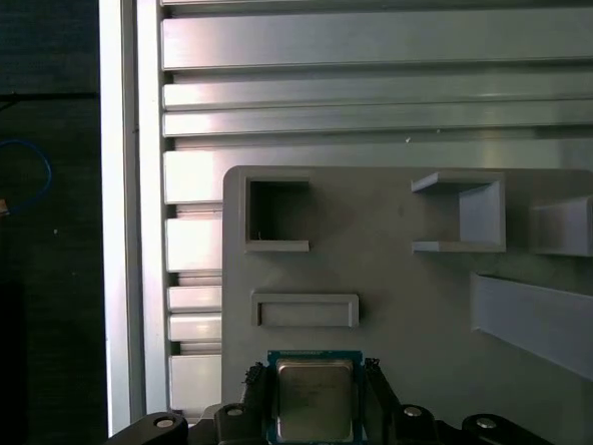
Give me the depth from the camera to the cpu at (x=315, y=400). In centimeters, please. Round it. 15 centimeters.
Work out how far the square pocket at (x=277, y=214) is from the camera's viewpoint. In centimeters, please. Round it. 22 centimeters.
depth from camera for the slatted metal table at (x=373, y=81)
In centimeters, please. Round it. 24 centimeters.
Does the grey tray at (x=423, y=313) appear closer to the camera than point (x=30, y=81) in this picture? Yes.
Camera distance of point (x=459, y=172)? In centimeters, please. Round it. 19 centimeters.
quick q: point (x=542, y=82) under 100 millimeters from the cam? No.
